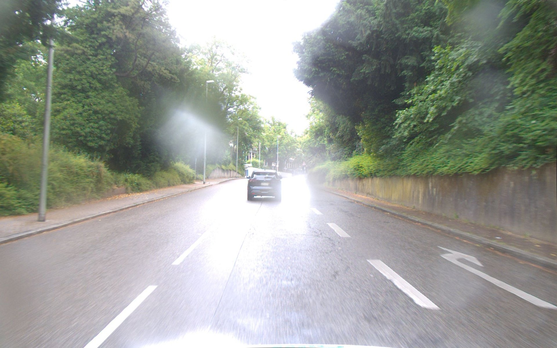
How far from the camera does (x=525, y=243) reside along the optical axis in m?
10.0

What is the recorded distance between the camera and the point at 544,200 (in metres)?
10.9

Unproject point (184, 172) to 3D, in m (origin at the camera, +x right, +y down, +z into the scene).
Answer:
(-9.35, 0.17, 44.22)

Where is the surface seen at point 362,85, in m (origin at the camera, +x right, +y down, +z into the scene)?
(4.02, -4.12, 23.77)

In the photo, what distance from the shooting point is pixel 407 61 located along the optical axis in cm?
1969

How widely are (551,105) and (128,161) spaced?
26429 mm

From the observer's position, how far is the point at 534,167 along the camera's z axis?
11.3m

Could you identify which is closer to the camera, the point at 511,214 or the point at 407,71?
the point at 511,214

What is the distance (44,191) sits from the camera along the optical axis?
16.5 meters

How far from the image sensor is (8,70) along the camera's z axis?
1239 centimetres

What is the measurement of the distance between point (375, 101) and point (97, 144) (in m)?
14.0

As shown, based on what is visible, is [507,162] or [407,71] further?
[407,71]

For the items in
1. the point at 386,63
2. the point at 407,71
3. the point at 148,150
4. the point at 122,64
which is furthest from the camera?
the point at 148,150

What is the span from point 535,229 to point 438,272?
5.21 m

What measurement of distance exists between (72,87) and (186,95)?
9289 millimetres

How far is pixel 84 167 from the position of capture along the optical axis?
69.0ft

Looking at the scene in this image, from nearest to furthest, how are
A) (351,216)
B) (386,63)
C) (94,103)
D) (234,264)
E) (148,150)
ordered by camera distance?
(234,264) < (351,216) < (386,63) < (94,103) < (148,150)

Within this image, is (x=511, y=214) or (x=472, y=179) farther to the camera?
(x=472, y=179)

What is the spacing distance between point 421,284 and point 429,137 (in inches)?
575

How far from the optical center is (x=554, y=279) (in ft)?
23.2

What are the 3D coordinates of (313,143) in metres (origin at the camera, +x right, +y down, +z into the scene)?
(4.33, -3.81, 66.94)

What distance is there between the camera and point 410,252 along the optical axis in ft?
30.0

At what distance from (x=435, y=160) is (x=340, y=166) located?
2238 cm
